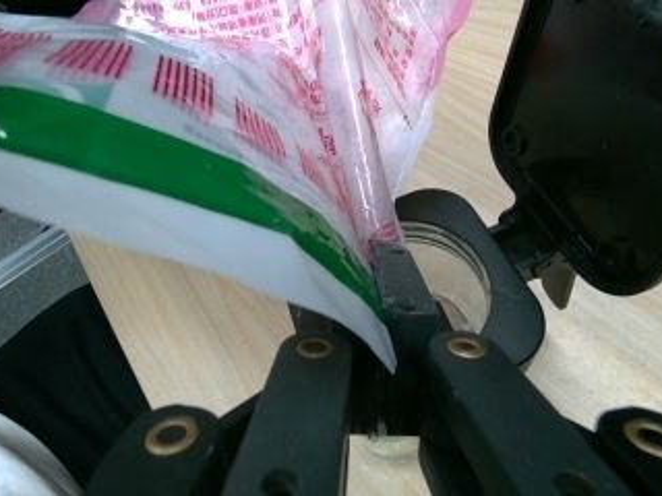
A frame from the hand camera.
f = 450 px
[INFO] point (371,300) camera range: 82 millimeters
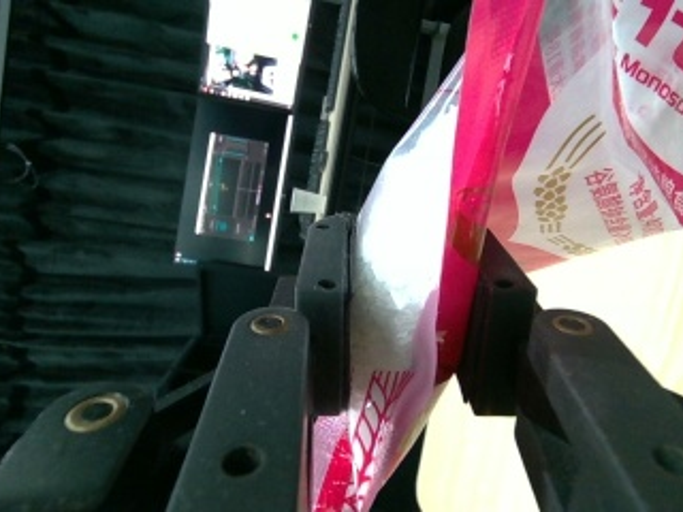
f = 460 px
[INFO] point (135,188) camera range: 1931 millimeters
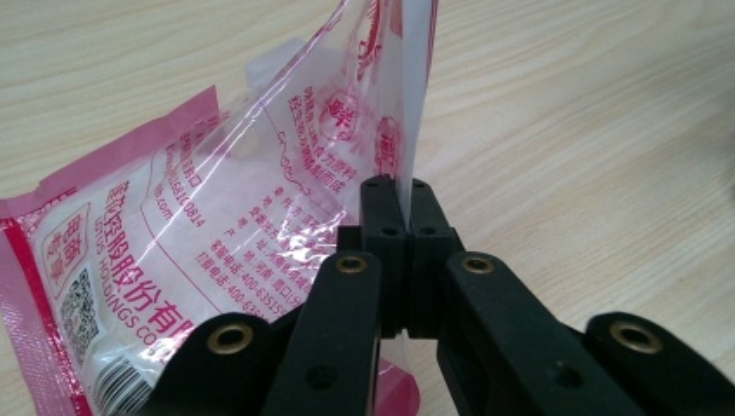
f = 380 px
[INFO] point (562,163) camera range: 179 millimeters
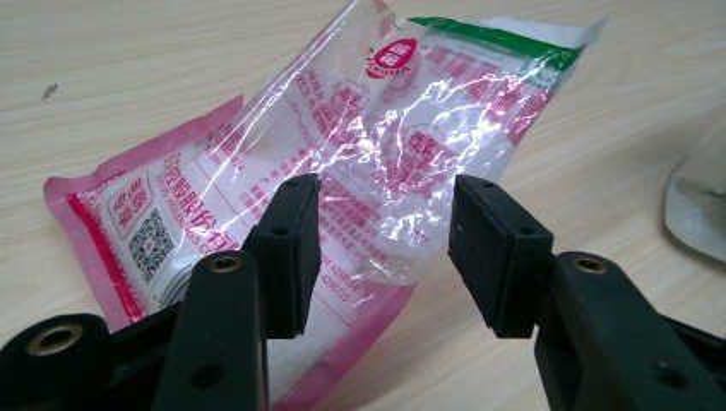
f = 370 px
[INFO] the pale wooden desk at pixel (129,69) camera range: 252 millimeters
